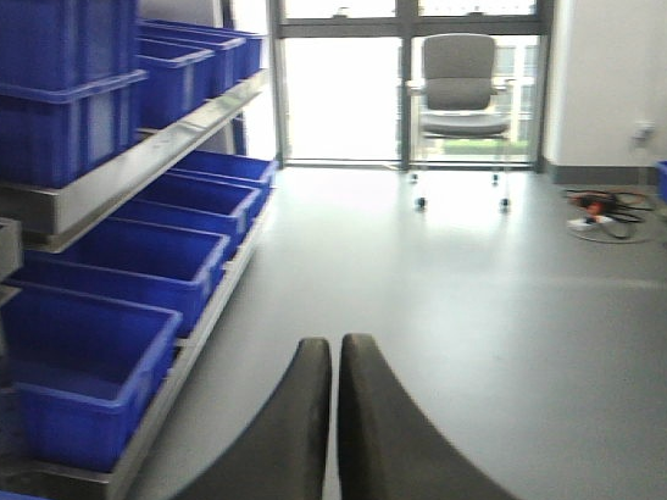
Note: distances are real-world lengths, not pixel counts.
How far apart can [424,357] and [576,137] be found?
2.227 metres

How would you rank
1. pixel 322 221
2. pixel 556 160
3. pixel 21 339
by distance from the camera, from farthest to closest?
1. pixel 556 160
2. pixel 322 221
3. pixel 21 339

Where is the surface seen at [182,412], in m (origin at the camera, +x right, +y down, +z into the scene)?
(-0.385, 0.415, 1.565)

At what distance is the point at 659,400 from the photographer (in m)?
1.684

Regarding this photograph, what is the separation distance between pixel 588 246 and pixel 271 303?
1471 millimetres

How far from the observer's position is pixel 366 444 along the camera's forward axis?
0.082 meters

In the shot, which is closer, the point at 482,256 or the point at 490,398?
the point at 490,398

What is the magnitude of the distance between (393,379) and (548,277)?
2.479 meters

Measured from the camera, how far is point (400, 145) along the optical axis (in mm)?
3873

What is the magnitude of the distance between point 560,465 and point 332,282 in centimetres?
116.5

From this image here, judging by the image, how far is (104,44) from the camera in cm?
100.5

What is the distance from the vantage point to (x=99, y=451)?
3.602ft

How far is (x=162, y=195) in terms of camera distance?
2.290 metres

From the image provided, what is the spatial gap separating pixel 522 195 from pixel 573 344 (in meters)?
1.580

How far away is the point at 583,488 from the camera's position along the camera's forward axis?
1.399 metres

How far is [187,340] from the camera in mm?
1468

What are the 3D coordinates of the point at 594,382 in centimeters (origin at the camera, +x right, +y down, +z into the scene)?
(75.7, 38.3, 177.0)

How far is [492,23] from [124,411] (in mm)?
3395

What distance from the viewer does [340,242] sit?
9.302 ft

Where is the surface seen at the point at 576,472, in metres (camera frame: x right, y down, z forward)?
(0.571, 0.523, 1.446)

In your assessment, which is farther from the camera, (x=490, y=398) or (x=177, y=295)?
(x=490, y=398)

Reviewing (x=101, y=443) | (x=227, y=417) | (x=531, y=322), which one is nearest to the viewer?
(x=101, y=443)

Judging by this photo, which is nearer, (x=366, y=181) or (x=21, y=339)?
(x=21, y=339)
